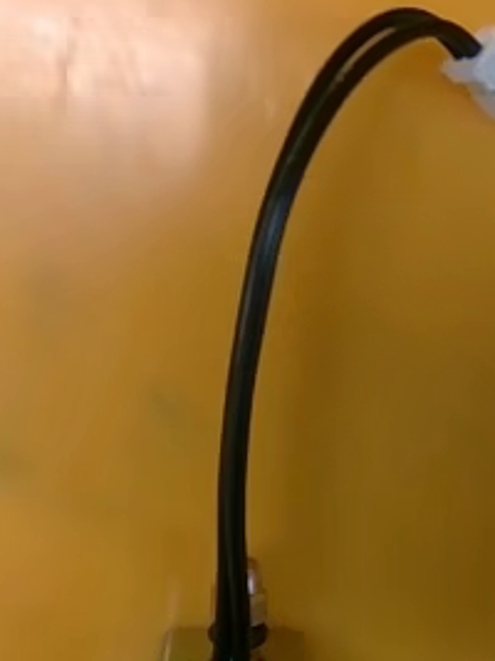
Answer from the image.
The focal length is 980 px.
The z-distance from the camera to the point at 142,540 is 4 inches.
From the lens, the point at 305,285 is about 4 inches away.
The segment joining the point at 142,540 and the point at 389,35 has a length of 2 inches.
